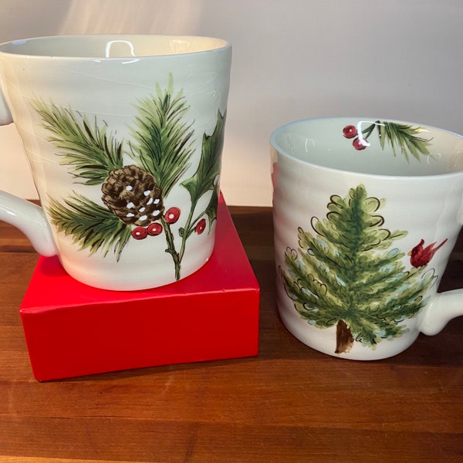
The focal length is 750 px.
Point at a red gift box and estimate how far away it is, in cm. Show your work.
Location: (143, 317)
Opposite edges: (25, 336), (258, 296)
Apparent size = √((258 - 25)² + (336 - 296)²) = 236 px
Real size ≈ 11.0 cm
Distance from the camera = focal length · real size / apparent size = 750 · 11.0 / 236 = 35.0 cm
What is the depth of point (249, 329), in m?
0.356
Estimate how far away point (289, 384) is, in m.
0.342
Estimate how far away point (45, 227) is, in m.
0.352
